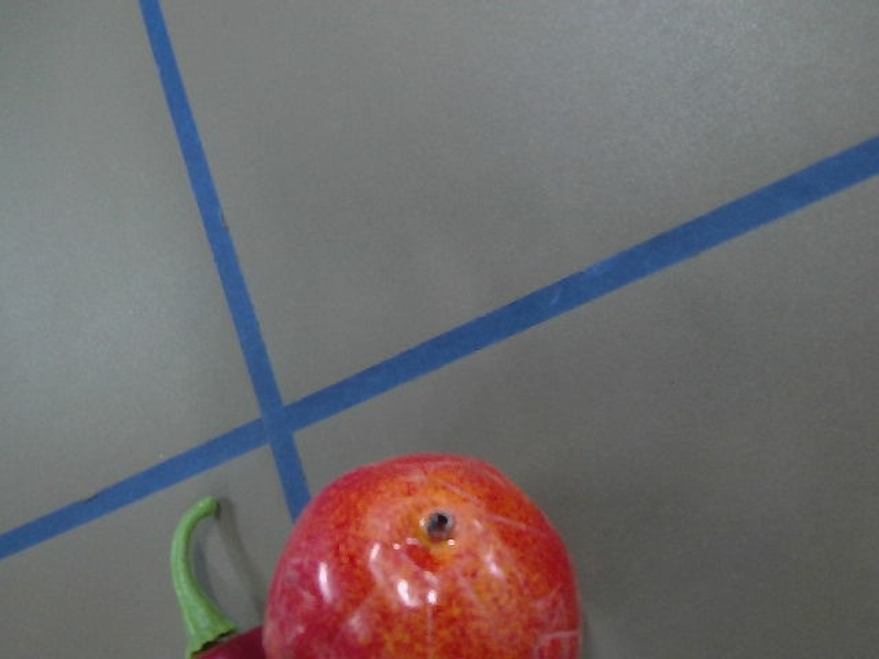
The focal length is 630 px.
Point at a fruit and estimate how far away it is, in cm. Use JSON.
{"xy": [426, 556], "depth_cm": 13.6}
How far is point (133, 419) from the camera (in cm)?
25.4
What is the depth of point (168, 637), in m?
0.24
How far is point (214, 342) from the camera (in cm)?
24.4
